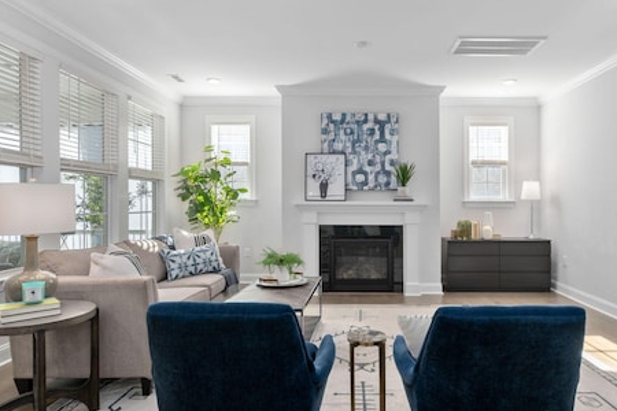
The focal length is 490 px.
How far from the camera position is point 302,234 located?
6380 mm

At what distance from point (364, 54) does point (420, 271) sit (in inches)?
114

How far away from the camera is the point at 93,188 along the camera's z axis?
5093mm

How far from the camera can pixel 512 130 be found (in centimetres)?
682

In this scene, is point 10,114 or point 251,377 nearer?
point 251,377

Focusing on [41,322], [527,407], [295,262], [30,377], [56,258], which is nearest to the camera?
[527,407]

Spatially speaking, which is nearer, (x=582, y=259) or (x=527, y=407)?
(x=527, y=407)

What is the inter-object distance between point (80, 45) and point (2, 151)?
1.47 metres

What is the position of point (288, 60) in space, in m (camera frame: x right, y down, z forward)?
(-0.21, -1.56, 5.27)

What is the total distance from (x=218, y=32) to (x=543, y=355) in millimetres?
3872

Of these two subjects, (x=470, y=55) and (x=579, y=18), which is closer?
(x=579, y=18)

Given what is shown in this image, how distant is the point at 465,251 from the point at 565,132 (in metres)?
1.98

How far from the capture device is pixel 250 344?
172 centimetres

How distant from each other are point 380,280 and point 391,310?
1.09 meters

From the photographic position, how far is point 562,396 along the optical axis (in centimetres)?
169

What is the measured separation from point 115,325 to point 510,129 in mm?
5888

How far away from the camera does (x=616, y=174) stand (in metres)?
4.85

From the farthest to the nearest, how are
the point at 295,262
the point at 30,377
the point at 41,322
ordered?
the point at 295,262 → the point at 30,377 → the point at 41,322

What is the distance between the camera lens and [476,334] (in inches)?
63.7

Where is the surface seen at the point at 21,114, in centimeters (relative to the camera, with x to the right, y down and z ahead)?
(-219, -70, 389)

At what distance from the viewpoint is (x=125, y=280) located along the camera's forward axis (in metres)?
2.94

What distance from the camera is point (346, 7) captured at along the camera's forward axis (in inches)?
150

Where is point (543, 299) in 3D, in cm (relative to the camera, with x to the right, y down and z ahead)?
(288, 115, 574)
